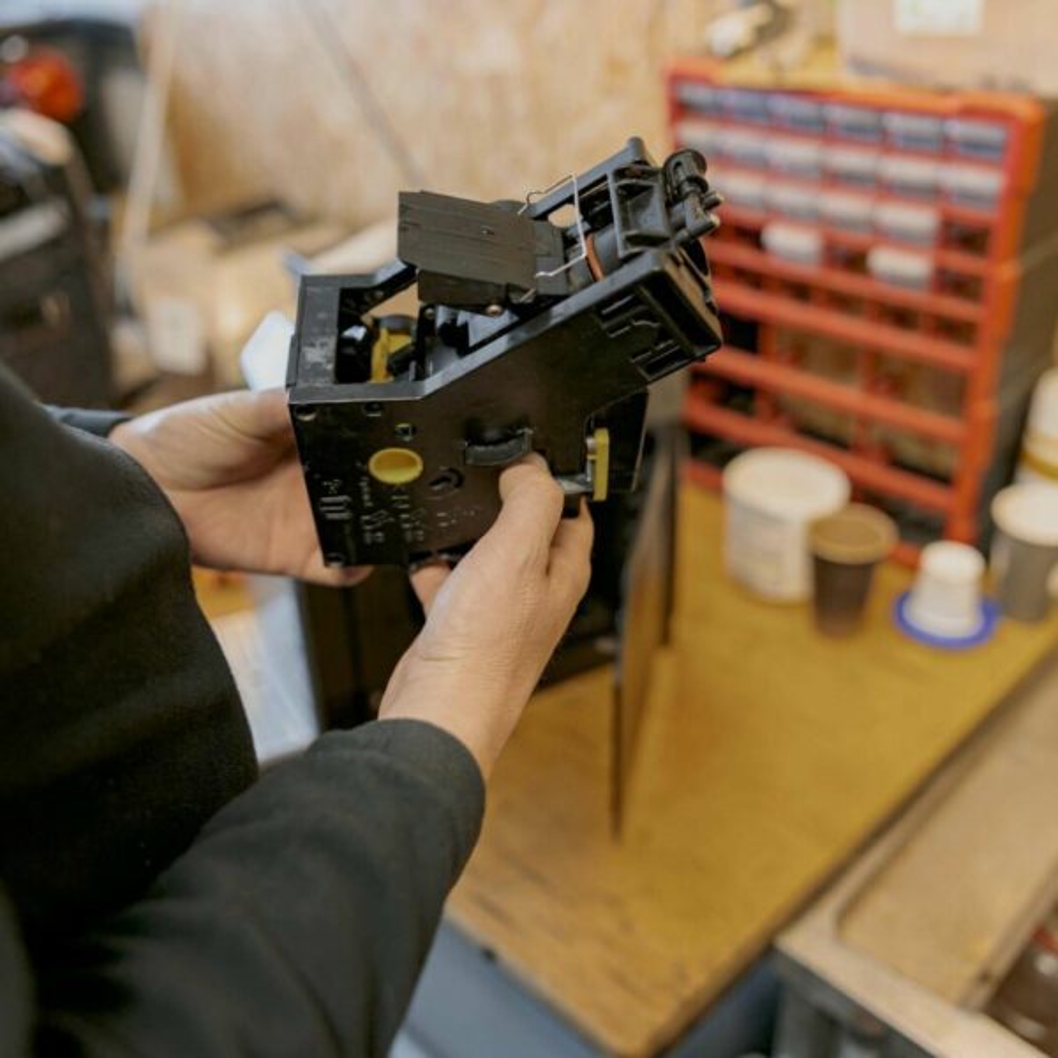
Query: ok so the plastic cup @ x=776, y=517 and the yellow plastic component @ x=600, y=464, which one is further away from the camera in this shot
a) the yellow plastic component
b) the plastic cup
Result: b
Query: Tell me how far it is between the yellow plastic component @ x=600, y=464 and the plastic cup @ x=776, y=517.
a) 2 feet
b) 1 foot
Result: a
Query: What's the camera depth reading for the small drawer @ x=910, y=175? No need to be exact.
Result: 4 feet
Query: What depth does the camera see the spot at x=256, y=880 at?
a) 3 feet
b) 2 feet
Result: a
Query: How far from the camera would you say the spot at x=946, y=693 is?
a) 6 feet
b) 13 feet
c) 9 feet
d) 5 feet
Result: d
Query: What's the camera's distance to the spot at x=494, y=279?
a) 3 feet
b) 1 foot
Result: a
